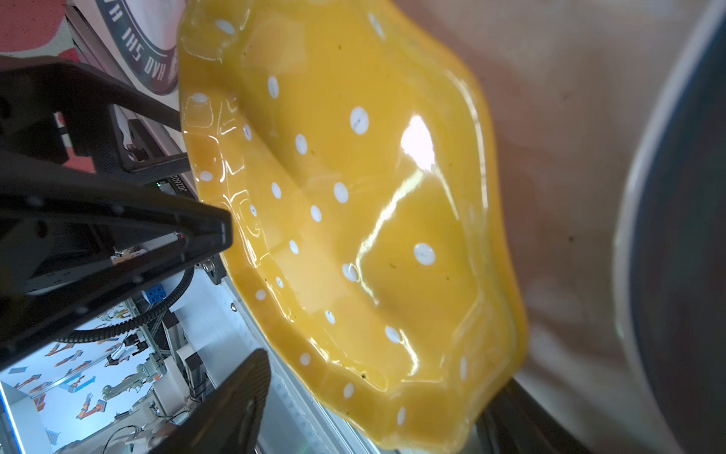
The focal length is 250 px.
Which is nearer to the camera, would you say: pixel column 498, row 83 or pixel column 268, row 86? Return JSON. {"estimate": "pixel column 498, row 83"}
Is pixel column 254, row 128 further back in the scene than pixel column 520, row 78? Return JSON. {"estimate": true}
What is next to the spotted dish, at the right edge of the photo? a dark, rounded object with a pale rim
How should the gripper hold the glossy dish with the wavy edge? gently but firmly by its rim
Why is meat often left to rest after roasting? so it keeps more of its juices
Would you say pixel column 388, row 246 is behind pixel column 505, row 81, depth-wise, from the camera's view? Return JSON. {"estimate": true}
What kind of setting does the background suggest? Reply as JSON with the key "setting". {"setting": "robotics lab or workshop"}
Check: the yellow scalloped plate located at column 354, row 197 nearer than 0.043m to camera? Return JSON. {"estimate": false}
